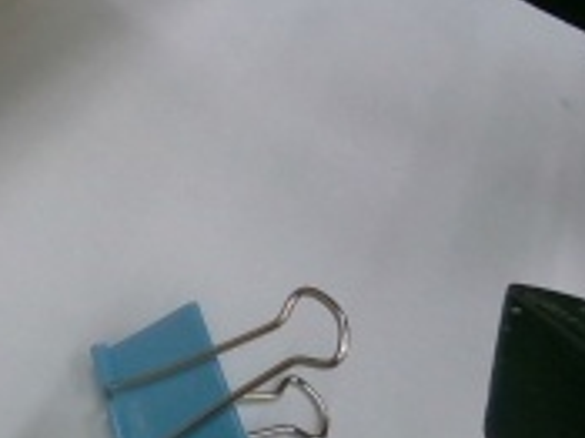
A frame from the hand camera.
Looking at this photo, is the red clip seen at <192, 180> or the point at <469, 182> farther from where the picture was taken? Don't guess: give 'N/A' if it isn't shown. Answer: N/A
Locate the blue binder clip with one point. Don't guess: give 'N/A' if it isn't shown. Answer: <178, 416>
